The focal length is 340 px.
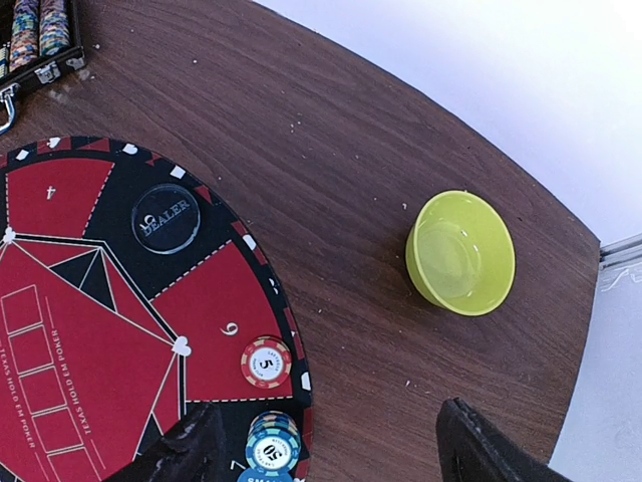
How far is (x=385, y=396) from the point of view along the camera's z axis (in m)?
0.280

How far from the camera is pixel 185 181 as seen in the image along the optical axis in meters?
0.288

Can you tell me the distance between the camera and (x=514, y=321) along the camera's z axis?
1.096 ft

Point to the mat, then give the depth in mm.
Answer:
(91, 332), 232 mm

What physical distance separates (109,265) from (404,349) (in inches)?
10.72

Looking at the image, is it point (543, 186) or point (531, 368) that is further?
point (543, 186)

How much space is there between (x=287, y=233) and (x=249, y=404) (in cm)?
15.0

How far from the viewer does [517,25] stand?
26.4 centimetres

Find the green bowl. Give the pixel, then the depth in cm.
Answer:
[460, 254], 32.5 cm

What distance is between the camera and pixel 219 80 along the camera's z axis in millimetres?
330

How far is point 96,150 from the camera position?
0.274 meters

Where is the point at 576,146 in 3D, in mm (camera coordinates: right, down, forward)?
(314, -115, 337)

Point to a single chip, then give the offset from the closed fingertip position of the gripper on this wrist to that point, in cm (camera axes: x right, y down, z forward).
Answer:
[266,363], offset (-4.9, 4.5, 16.5)

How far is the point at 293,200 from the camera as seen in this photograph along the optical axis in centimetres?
31.1

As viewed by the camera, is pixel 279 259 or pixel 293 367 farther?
pixel 279 259

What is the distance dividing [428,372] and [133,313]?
268 mm

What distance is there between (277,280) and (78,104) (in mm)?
289

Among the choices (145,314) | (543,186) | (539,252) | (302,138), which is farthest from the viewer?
(543,186)

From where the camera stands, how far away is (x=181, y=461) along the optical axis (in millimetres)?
67

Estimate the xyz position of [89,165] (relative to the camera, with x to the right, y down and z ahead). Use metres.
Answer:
(-0.226, -0.069, 0.269)
